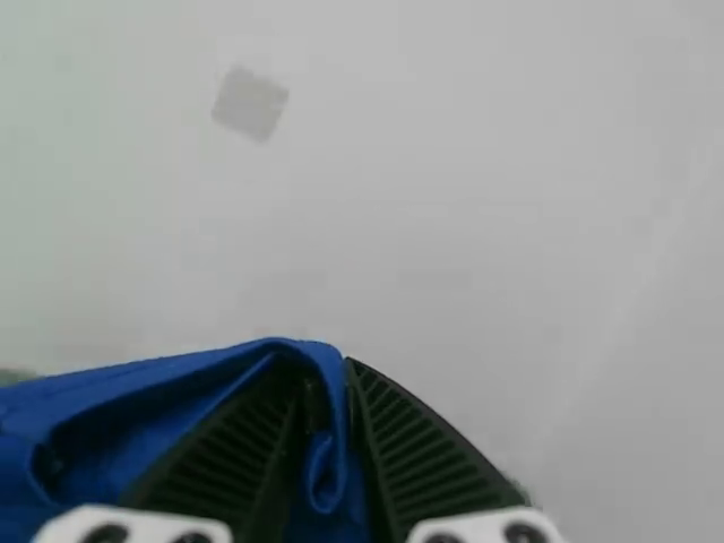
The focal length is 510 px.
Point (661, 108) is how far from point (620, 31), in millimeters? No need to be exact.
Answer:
98 millimeters.
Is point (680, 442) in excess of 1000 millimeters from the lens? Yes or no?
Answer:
No.
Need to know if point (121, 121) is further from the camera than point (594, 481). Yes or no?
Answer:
No.
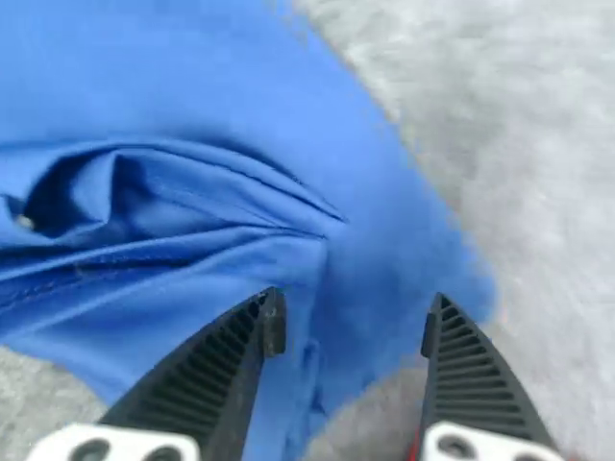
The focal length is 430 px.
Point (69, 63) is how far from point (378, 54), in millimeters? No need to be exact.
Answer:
97 millimeters.
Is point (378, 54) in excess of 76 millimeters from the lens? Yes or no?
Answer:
Yes.
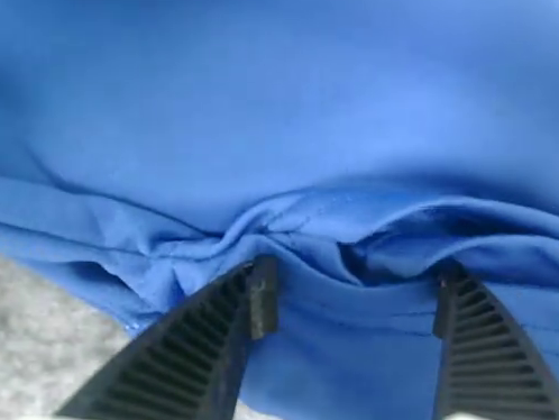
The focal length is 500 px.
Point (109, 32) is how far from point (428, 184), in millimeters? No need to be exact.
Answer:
81 millimeters.
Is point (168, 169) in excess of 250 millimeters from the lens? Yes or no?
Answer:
No.
